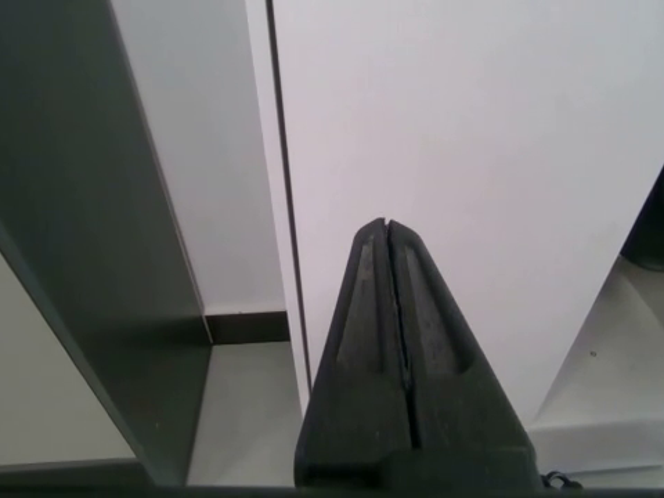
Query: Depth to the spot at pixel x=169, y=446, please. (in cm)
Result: 56.0 cm
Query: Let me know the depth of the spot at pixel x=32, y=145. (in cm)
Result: 32.8 cm
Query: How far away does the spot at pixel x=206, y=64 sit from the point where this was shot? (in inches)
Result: 19.5 in
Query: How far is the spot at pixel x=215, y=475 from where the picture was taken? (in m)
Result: 0.624 m
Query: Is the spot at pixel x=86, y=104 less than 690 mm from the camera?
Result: yep
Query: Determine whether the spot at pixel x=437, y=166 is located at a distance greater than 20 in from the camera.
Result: nope
